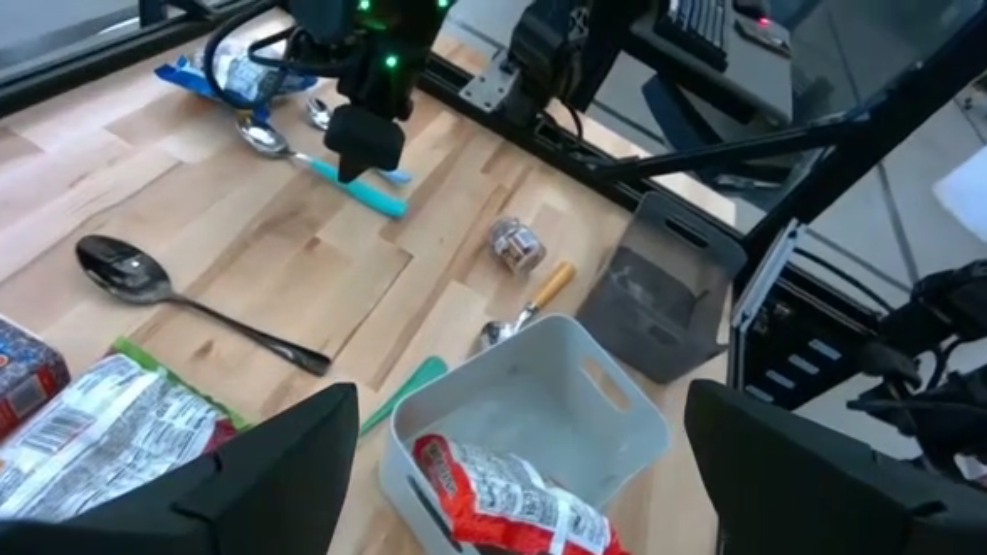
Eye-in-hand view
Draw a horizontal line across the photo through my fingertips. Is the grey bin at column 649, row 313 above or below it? In the photo, the grey bin at column 649, row 313 is above the fingertips.
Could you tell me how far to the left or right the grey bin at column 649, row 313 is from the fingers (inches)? It comes to 6.1 inches to the right.
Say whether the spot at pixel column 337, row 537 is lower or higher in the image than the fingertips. The spot at pixel column 337, row 537 is lower in the image.
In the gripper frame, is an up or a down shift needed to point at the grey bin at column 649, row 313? The gripper should go down.
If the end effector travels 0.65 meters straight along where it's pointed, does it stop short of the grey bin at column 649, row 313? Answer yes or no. No.
